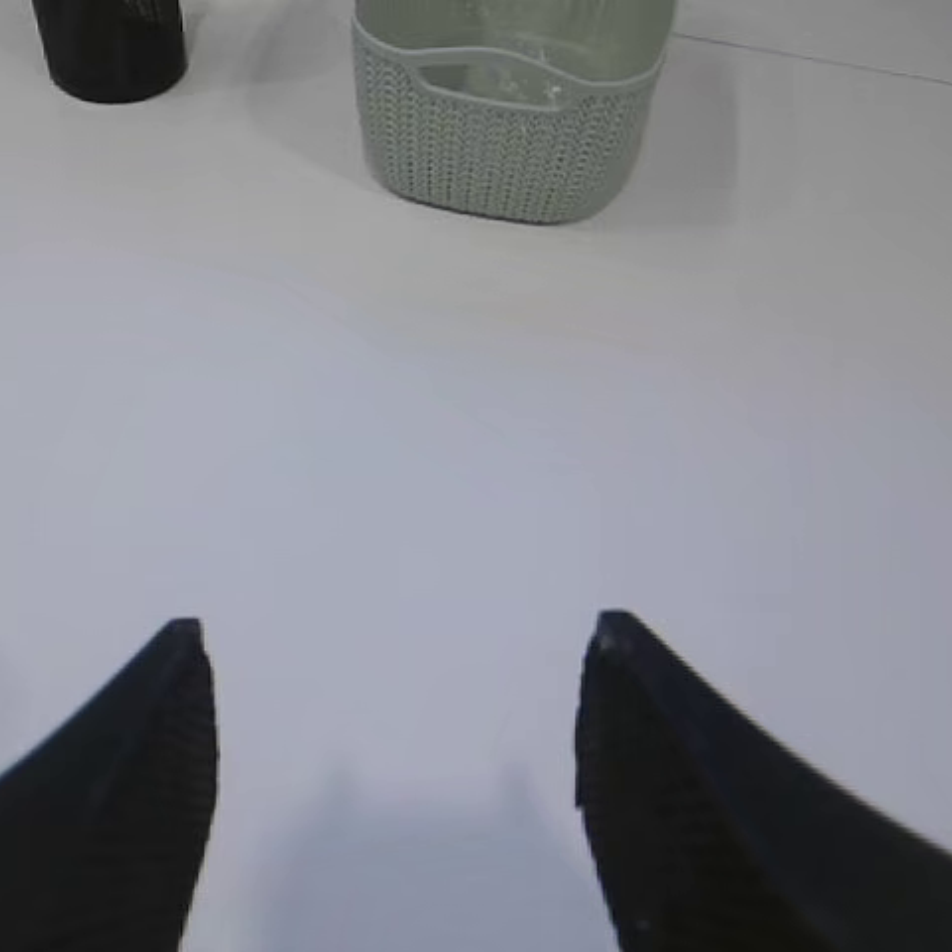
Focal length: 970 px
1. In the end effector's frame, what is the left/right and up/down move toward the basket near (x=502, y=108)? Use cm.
Right: 6 centimeters, up: 3 centimeters.
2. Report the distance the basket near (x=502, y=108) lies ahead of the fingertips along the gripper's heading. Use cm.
37 centimeters.
